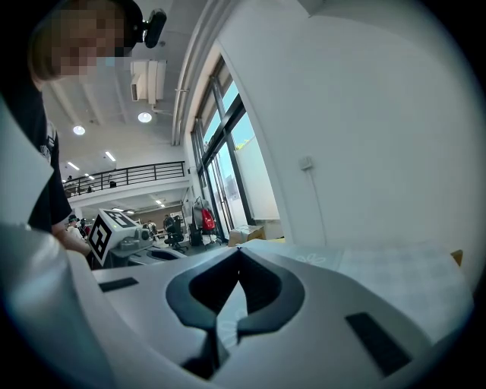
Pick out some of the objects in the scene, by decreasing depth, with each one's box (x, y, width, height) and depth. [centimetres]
black office chair: [164, 216, 24, 38]; 319.9 cm
red backpack: [202, 209, 13, 21]; 289.0 cm
cardboard box: [228, 225, 38, 22]; 136.6 cm

